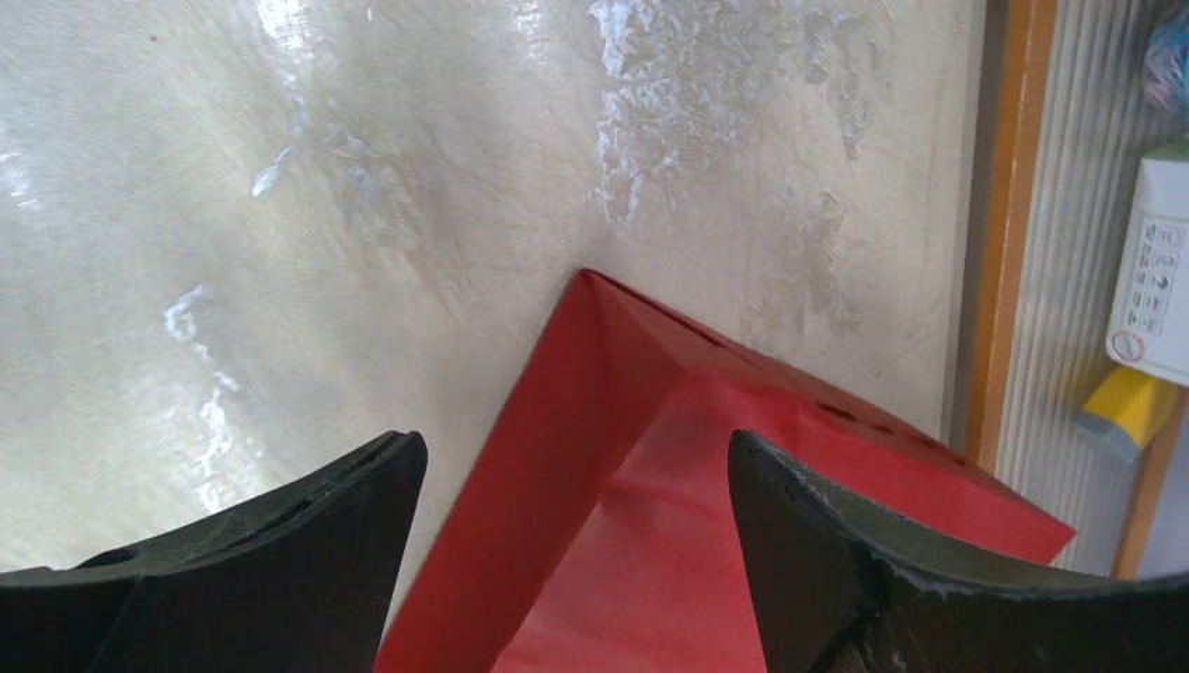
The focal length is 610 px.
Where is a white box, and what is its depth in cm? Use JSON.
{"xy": [1150, 316], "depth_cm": 30.3}
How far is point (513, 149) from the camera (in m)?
0.196
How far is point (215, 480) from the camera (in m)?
0.198
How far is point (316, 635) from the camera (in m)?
0.093
